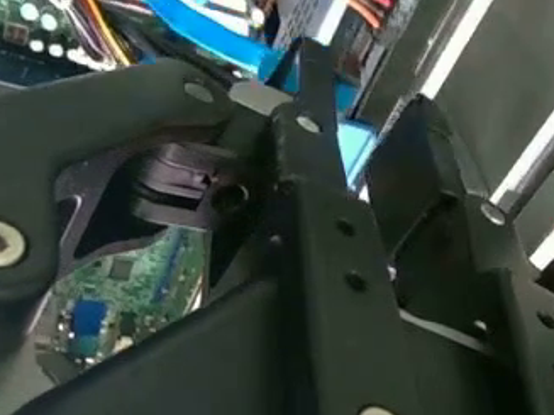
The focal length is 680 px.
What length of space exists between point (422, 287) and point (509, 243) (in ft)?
0.056

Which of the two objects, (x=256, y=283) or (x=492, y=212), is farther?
(x=492, y=212)

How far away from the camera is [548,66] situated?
0.240 metres

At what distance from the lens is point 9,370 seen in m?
0.070

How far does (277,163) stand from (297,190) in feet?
0.042

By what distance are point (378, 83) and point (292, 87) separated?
86mm

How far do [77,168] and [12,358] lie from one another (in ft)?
0.083

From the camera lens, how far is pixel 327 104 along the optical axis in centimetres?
12.6

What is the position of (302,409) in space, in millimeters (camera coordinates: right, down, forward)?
(3, 20, 69)

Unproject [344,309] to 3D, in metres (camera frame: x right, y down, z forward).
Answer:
(0.008, 0.011, 0.078)

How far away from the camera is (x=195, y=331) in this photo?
7.7 cm

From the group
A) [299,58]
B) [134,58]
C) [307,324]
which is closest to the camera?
[307,324]

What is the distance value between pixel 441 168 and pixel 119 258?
358 millimetres

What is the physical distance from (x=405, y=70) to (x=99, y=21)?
0.139 meters

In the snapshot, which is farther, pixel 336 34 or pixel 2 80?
pixel 2 80

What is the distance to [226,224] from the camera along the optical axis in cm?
11.9

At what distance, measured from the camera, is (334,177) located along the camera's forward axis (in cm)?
10.5

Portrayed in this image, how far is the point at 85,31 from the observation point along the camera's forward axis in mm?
284

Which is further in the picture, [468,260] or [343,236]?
[468,260]

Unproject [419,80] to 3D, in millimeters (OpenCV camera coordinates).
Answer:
(47, -42, 217)

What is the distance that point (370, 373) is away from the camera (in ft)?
0.234

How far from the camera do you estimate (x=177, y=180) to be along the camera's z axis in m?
0.112

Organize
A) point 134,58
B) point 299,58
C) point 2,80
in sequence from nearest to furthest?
point 299,58 → point 134,58 → point 2,80
